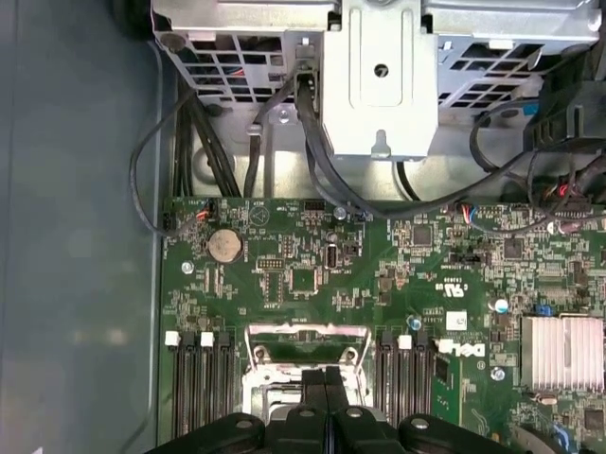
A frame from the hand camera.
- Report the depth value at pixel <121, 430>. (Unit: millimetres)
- Looks like 189mm.
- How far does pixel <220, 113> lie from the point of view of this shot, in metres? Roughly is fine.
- Approximately 0.25m.
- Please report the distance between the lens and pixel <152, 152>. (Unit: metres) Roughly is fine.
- Somewhere near 0.22m.
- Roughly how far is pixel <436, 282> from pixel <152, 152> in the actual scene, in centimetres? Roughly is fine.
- approx 19cm
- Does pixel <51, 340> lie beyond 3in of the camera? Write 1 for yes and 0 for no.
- 1
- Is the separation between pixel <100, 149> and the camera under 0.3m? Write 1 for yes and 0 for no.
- 1
